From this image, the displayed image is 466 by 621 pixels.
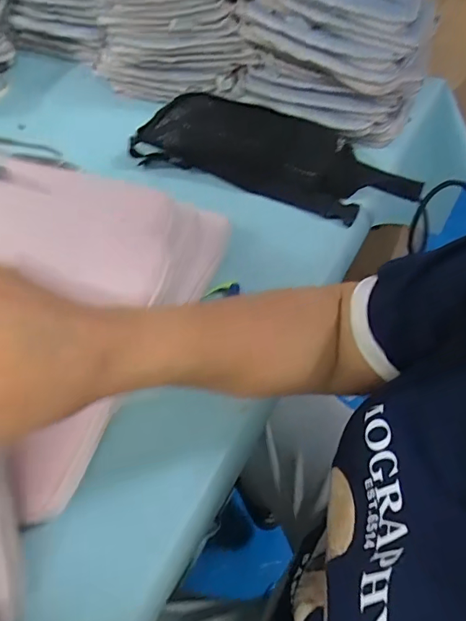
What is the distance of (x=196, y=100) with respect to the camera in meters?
0.605

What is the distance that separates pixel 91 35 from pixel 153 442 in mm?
750

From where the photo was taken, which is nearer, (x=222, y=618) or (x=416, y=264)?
(x=416, y=264)

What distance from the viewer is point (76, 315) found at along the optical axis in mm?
208

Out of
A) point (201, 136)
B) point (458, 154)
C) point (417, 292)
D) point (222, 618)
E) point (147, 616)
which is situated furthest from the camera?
point (458, 154)

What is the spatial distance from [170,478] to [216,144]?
423 millimetres

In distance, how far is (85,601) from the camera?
0.329 meters

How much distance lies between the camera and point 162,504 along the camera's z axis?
363 millimetres

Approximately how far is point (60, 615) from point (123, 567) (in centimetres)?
4.7

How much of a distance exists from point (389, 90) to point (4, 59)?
2.012 ft

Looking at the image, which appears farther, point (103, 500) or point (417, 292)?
point (103, 500)

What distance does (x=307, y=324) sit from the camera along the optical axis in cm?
32.0

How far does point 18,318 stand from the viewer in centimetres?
18.6

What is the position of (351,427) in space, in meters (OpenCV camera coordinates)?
(0.078, 0.077, 0.317)

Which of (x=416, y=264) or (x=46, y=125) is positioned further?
(x=46, y=125)

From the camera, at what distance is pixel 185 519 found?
367 mm

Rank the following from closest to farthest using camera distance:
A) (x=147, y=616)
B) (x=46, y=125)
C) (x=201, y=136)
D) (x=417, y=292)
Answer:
(x=417, y=292)
(x=147, y=616)
(x=201, y=136)
(x=46, y=125)

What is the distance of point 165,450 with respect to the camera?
0.371m

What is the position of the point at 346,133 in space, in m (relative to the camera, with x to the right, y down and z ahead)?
(0.153, -0.239, 0.650)

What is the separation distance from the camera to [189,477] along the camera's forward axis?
0.375m

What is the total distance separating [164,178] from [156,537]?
43.4 centimetres

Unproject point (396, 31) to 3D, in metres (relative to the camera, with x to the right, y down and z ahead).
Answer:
(0.214, -0.366, 0.632)
